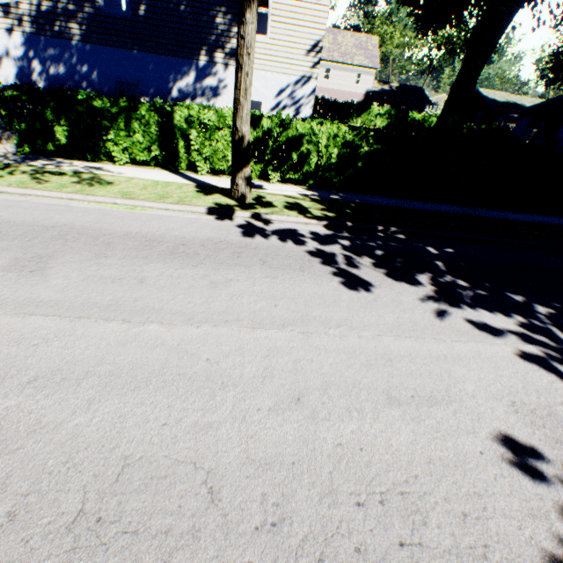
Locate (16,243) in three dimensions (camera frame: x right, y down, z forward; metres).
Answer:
(-5.22, -0.75, 5.54)

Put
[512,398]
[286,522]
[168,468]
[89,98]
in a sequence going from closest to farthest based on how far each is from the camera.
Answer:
[286,522]
[168,468]
[512,398]
[89,98]

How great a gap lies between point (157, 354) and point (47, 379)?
47.6 inches

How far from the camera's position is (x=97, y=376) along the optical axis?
3.46 m

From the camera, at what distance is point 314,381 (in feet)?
12.5

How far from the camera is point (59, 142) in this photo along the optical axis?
9344mm

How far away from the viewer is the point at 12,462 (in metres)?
2.65

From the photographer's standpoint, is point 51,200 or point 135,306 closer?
point 135,306

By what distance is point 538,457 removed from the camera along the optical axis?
3.33 m

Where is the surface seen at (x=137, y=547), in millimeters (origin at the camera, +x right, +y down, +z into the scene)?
(-1172, 2168, 2293)

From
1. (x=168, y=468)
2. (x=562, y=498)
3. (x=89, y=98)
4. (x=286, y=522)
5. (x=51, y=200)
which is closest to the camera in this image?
(x=286, y=522)

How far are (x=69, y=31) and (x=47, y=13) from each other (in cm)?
72

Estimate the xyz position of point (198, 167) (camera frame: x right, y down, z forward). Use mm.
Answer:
(-3045, -4173, 10312)

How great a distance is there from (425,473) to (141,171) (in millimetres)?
11119

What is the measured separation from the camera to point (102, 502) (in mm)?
2492

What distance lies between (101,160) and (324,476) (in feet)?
40.7

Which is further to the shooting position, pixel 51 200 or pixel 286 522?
pixel 51 200

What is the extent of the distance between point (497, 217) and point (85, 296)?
13.2 m

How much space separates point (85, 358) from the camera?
12.0 ft

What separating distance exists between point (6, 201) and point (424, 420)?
9.99 meters

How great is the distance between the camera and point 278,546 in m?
2.41

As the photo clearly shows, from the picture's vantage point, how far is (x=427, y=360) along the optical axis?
4.37 m

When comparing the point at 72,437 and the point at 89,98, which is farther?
the point at 89,98
